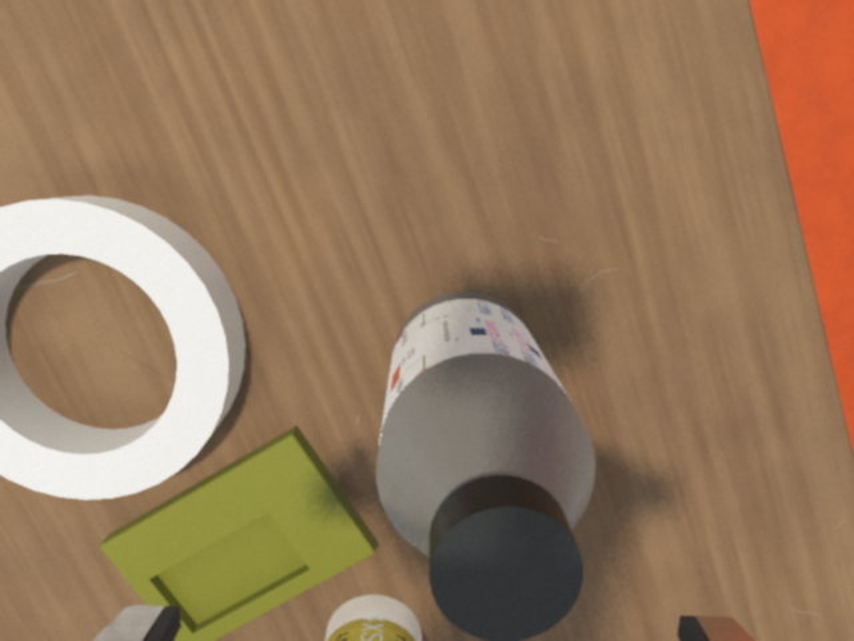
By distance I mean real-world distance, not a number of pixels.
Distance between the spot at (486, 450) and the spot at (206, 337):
13.3 centimetres
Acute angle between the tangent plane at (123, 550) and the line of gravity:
90°
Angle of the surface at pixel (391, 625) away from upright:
1°
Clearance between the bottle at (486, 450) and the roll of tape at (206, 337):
5.9 centimetres
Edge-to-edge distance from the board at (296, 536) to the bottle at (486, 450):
4.4 centimetres
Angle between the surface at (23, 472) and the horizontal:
0°
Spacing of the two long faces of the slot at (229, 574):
3.1 centimetres
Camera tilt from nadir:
14°
